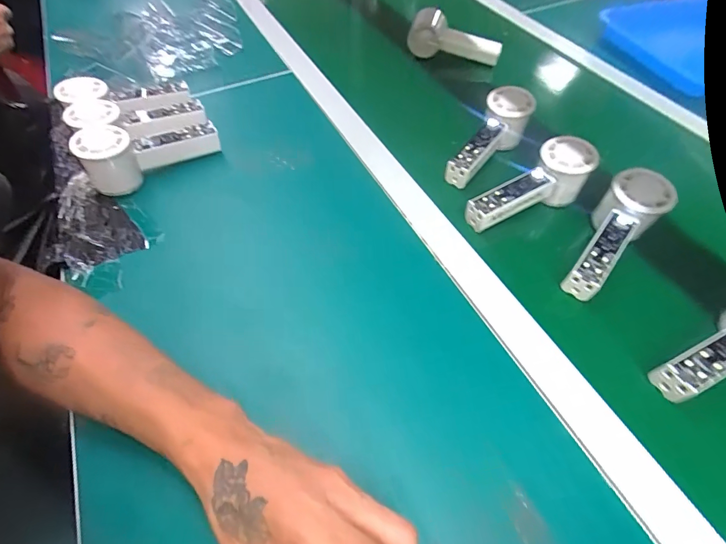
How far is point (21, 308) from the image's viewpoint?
0.280 meters

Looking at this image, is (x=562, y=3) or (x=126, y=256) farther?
(x=562, y=3)

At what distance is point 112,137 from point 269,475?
1.327ft

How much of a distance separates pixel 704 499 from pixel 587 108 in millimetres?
996

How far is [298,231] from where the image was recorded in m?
0.519

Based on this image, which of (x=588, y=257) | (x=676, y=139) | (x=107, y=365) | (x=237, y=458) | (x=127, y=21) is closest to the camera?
(x=237, y=458)

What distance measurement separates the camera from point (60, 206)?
1.412ft

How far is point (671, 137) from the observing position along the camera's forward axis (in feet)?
2.875

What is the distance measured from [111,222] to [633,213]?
1.823 feet

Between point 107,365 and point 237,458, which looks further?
point 107,365

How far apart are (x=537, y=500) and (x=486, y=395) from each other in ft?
0.284

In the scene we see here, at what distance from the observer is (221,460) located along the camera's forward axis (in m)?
0.237

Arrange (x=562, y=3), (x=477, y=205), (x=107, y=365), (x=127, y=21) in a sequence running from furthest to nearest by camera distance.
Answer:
(x=562, y=3) > (x=127, y=21) > (x=477, y=205) > (x=107, y=365)

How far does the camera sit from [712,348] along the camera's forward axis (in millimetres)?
310

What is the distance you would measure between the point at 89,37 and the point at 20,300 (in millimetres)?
805

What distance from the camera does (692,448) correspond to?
32.3 cm

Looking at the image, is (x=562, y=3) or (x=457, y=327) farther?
(x=562, y=3)

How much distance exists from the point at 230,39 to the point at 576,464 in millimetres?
774

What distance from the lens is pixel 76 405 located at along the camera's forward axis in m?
0.270

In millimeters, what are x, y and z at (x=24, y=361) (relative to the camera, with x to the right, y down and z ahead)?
(-243, 64, 271)

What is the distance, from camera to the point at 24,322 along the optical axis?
0.909 feet

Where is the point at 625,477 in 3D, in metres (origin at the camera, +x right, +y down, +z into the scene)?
(0.192, 0.150, 0.276)

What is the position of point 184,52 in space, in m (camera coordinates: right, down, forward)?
(-0.307, -0.377, 0.647)
